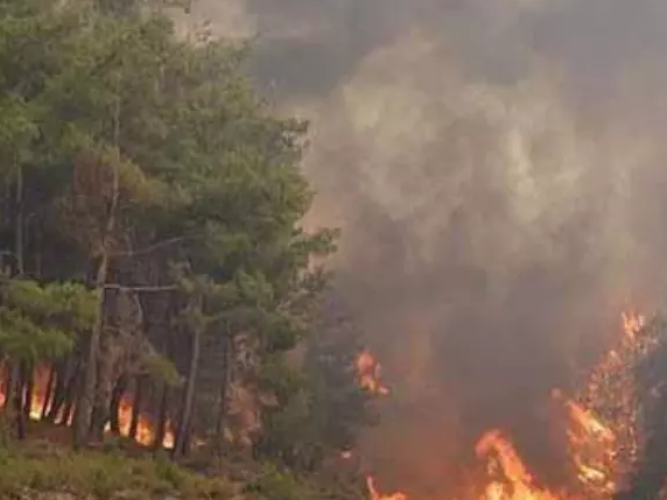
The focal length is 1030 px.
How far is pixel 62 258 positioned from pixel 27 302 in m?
12.1

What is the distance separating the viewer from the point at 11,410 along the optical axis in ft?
121

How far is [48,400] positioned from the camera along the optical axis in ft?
143

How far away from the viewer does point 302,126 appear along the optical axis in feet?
162

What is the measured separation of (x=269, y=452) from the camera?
2194 inches

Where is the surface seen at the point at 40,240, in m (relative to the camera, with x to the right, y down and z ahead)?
(-10.53, -0.34, 36.47)

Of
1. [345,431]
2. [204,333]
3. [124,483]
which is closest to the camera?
[124,483]

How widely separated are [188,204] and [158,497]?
11796 millimetres

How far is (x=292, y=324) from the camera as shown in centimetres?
3740

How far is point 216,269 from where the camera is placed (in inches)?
1586

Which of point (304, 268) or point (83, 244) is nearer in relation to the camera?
point (83, 244)

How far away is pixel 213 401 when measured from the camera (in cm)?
5343

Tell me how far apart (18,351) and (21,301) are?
1580mm

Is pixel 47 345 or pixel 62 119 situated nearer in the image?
pixel 47 345

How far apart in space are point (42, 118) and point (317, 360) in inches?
1576

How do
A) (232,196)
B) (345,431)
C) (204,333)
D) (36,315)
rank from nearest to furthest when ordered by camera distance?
(36,315)
(232,196)
(204,333)
(345,431)

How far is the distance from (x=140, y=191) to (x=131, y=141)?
10.3 feet

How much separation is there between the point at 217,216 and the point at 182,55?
578cm

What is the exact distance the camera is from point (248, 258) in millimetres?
38840

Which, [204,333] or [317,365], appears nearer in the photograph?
[204,333]

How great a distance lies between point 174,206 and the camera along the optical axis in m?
33.8

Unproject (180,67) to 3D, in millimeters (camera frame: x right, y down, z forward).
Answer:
(-5264, -6256, 35209)

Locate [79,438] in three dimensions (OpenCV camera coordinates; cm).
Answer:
(-743, 552, 2962)
